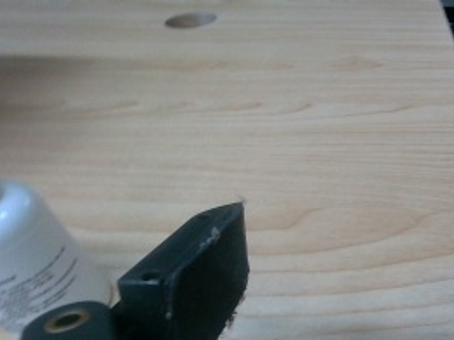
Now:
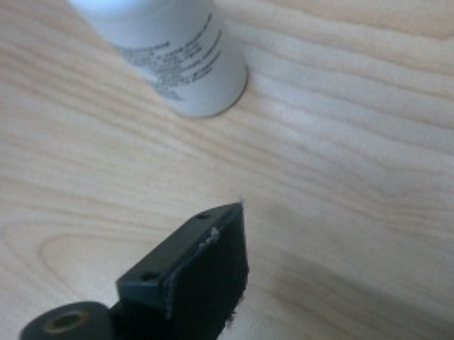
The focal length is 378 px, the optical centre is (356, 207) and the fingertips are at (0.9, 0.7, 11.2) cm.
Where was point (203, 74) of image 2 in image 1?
[56, 300]
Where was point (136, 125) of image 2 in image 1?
out of view
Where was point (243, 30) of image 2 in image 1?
[109, 257]
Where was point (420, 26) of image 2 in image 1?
[266, 223]
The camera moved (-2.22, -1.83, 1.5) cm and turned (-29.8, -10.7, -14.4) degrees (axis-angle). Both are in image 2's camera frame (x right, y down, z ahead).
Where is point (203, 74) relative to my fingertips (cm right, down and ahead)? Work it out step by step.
Same point in image 1: (56, 300)
Lens distortion: small
Corrected for the turn = (56, 300) rotated by (29.8, 10.7, 14.4) degrees = (156, 35)
Disparity in x = 156 - 203 = -47 px
Pixels from centre = 156 - 356 = -200 px
Depth = (focal length * move right - pixels from centre * move ahead) / disparity = (378 * (-2.22) - (-200) * 1.5) / (-47) = (-839.16 - (-300)) / (-47) = -539.16 / (-47) = 11.5 cm
Right of the camera = (x - centre x) * depth / focal length = (203 - 356) * 11.5 / 378 = -4.7 cm
Down from the camera = (y - centre y) * depth / focal length = (74 - 207) * 11.5 / 378 = -4.0 cm
From the fingertips = (right, down, depth) - fingertips = (-4.7, -4.0, 11.5) - (0.9, 0.7, 11.2) = (-5.6, -4.7, 0.3) cm
Is that point where the fingertips would close? no
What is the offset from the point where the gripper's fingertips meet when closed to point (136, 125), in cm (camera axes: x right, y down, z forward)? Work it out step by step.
Same point in image 1: out of view, so can't triangulate
Estimated depth ~ 13.0 cm
Right of the camera = (x - centre x) * depth / focal length = (136 - 356) * 13.0 / 378 = -7.6 cm
Down from the camera = (y - centre y) * depth / focal length = (125 - 207) * 13.0 / 378 = -2.8 cm
From the fingertips = (right, down, depth) - fingertips = (-7.6, -2.8, 13.0) - (0.9, 0.7, 11.2) = (-8.5, -3.5, 1.8) cm
Is that point where the fingertips would close? no
